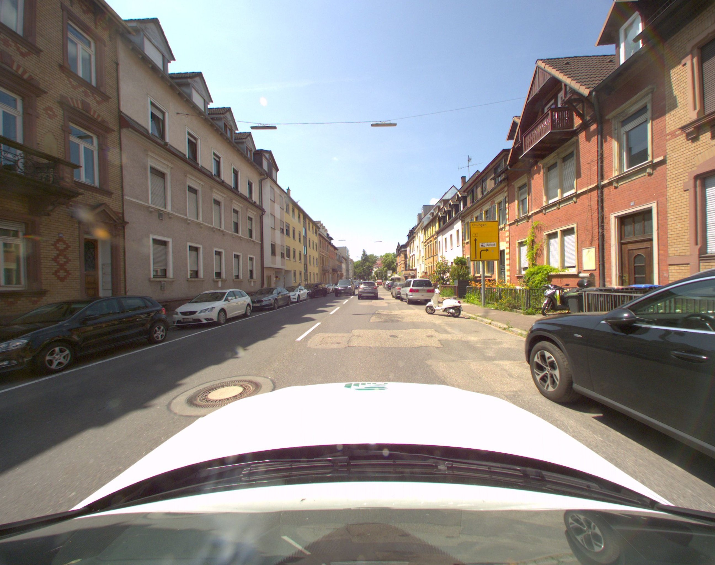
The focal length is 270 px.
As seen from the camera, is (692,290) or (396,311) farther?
(396,311)

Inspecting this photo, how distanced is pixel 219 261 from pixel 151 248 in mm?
5767

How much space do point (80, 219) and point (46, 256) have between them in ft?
5.35

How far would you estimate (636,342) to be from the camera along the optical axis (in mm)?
2310

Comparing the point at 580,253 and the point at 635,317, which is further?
the point at 580,253

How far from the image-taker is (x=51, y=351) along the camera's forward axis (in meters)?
5.11

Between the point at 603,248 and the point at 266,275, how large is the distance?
2384 cm

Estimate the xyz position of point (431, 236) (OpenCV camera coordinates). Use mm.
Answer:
(10447, -6672, 40812)

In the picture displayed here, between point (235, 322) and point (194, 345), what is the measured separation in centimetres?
469

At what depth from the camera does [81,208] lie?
30.7 feet

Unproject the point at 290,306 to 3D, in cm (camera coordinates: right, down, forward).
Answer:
(-524, 183, 1946)

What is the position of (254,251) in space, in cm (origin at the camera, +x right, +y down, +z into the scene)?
(-927, -251, 2293)

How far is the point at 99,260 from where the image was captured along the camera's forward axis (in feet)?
34.8

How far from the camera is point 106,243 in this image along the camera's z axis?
1059 centimetres

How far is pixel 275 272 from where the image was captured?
30.0 m

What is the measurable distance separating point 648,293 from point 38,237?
45.0 ft

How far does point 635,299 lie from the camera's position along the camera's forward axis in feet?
8.17

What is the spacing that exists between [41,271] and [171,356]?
20.1 ft

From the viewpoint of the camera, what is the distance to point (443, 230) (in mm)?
33411

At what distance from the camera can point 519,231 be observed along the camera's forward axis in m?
16.0

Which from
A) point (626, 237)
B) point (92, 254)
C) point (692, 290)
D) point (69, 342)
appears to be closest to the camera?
point (692, 290)

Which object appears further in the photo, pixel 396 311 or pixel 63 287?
pixel 396 311

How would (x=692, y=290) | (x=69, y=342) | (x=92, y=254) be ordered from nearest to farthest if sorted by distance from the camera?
1. (x=692, y=290)
2. (x=69, y=342)
3. (x=92, y=254)
